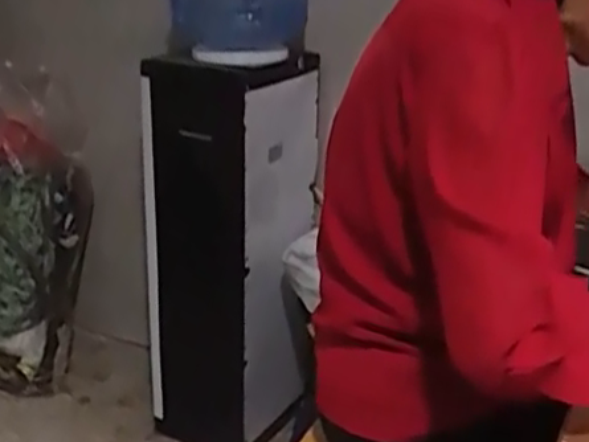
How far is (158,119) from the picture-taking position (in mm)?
1386

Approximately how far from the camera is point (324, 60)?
1345 mm

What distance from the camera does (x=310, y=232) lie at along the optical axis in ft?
5.086

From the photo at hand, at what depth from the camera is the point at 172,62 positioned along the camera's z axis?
1366 millimetres

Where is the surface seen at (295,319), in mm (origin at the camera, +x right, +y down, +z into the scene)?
(3, 185, 1555)

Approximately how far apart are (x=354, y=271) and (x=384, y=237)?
0.220 ft

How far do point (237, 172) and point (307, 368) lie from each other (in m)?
0.547

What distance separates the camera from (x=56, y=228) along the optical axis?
5.761ft

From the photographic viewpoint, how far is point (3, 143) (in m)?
1.731

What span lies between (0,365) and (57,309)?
167 millimetres

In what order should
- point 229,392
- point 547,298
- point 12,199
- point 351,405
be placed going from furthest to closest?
point 12,199
point 229,392
point 351,405
point 547,298

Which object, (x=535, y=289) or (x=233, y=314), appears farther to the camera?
(x=233, y=314)

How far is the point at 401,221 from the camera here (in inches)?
29.12

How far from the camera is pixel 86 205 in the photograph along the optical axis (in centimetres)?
175.1

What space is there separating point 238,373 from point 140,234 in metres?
0.328

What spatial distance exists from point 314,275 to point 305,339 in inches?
9.42

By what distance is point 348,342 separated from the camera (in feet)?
2.855

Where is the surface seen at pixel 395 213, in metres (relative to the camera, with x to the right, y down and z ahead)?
(0.091, -0.007, 0.745)

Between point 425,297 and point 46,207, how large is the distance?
1.162 metres

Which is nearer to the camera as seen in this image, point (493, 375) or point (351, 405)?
point (493, 375)

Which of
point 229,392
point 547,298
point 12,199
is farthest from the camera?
point 12,199

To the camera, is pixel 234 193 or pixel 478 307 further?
pixel 234 193

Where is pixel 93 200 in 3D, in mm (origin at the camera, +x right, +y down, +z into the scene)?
(-423, -43, 1740)
